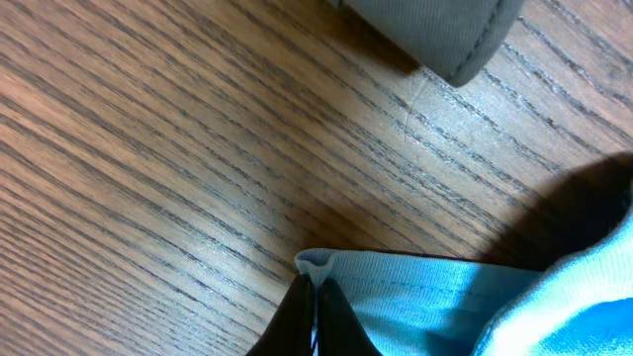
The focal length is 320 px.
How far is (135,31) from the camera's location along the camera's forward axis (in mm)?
81

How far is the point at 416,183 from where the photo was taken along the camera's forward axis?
8.7 centimetres

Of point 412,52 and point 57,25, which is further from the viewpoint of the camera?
point 57,25

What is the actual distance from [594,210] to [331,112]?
76 mm

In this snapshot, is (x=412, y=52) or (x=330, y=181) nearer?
(x=412, y=52)

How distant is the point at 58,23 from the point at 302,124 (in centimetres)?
6.7

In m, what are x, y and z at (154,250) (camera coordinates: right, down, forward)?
(-0.050, 0.022, 0.098)

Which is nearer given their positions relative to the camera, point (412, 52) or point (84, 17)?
point (412, 52)

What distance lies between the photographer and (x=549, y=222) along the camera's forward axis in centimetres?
8.8

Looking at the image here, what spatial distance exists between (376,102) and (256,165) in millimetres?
36

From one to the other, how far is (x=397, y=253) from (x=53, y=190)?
0.103 metres

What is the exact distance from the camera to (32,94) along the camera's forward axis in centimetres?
8.7

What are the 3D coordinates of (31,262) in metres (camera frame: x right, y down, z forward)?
(-0.093, 0.027, 0.103)

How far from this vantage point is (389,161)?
0.086 m

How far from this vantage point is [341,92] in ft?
0.269

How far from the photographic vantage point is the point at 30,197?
0.096m

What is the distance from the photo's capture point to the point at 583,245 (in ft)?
0.293

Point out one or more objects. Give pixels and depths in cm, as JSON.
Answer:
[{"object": "shirt", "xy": [425, 296], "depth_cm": 9.3}]
